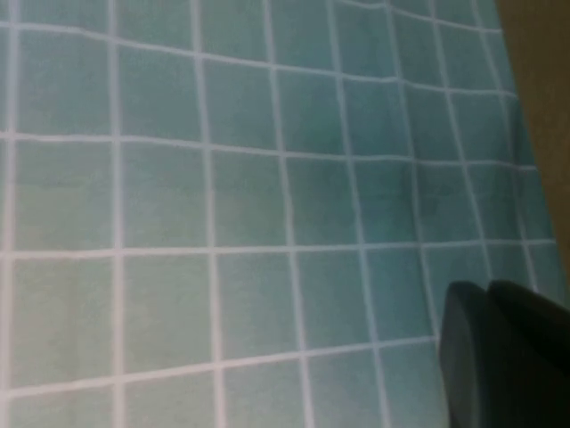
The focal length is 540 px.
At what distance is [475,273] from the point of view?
1.037 ft

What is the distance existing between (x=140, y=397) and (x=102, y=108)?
125 mm

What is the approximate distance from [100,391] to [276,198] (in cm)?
11.9

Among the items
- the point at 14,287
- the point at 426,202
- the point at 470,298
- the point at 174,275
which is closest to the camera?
the point at 470,298

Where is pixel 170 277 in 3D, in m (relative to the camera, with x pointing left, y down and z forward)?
(0.047, 0.025, 0.234)

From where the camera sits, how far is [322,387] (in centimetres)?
25.2

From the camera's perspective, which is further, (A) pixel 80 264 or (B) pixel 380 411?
(B) pixel 380 411

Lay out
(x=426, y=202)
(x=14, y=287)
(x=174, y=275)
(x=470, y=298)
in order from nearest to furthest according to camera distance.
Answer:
(x=470, y=298)
(x=14, y=287)
(x=174, y=275)
(x=426, y=202)

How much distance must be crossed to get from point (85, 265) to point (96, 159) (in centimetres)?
4.7

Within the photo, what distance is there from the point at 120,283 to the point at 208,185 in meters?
0.06

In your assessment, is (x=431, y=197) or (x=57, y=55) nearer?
(x=57, y=55)

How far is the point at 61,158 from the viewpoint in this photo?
227 millimetres

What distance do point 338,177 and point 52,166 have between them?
14.2 centimetres

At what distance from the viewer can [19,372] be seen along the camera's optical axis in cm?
19.9

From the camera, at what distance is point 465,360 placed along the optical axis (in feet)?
0.33

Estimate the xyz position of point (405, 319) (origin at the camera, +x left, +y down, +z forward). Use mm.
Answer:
(-67, 52, 284)

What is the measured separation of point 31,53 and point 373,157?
0.588ft

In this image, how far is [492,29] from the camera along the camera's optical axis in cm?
38.6

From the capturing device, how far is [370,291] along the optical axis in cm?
27.9

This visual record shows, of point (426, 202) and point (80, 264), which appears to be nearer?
point (80, 264)

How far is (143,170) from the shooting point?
9.53 inches

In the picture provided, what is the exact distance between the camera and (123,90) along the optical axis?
0.814ft

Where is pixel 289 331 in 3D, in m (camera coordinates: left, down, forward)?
(-0.005, 0.052, 0.252)
